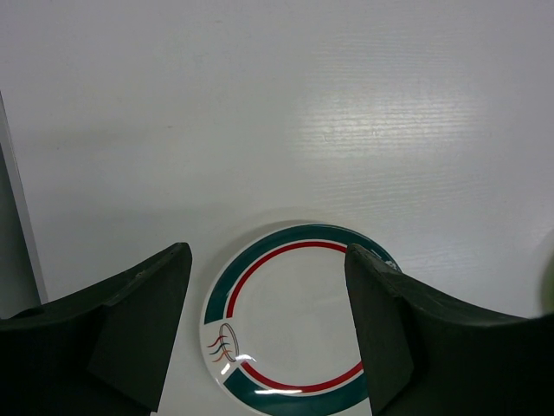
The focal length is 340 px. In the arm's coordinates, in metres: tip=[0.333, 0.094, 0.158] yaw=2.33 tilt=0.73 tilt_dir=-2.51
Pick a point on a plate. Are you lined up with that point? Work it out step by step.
Plate: pixel (280, 346)
Spot straight below the gripper: (252, 195)
Offset right in the image ≈ 0.024 m
Offset up in the image ≈ -0.151 m
Image right, in the arm's axes = (cos(yaw), sin(yaw)) = (cos(2.33), sin(2.33)) = (-0.688, 0.725)
Image up, in the arm's axes = (-sin(yaw), cos(yaw)) = (-0.725, -0.688)
Move = offset right · image right + offset up · image up = 0.024 · (-0.688, 0.725) + (-0.151) · (-0.725, -0.688) = (0.093, 0.121) m
Goal = tip + move = (0.333, 0.094) + (0.093, 0.121) = (0.426, 0.215) m
Distance to move = √(0.093² + 0.121²) = 0.153 m
Lined up (within 0.02 m)? 0.153 ≥ 0.02, so no
